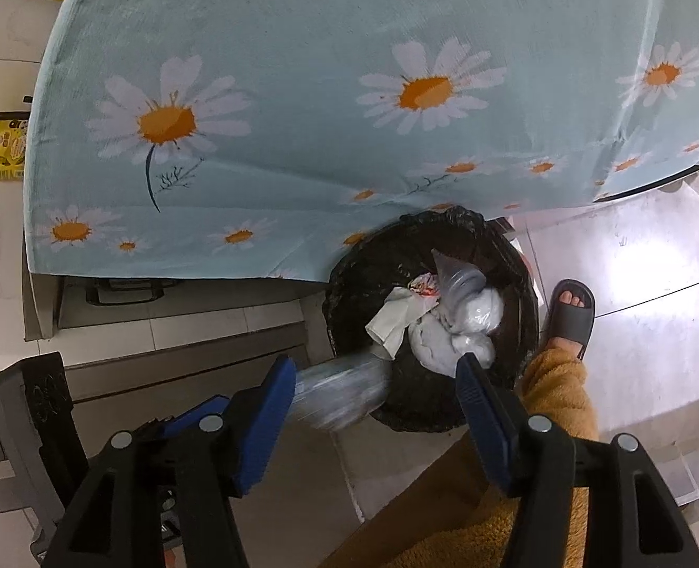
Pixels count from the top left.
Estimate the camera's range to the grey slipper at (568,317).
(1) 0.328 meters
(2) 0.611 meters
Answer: 2
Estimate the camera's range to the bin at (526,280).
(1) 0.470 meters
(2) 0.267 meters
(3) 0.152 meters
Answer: 2
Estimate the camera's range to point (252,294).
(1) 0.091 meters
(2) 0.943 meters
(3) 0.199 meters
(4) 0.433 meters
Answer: 2
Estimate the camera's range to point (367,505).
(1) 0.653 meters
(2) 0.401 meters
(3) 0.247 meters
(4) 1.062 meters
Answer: 4
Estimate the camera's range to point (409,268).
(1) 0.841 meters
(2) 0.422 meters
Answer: 2
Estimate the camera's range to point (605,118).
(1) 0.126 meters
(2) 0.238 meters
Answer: 1
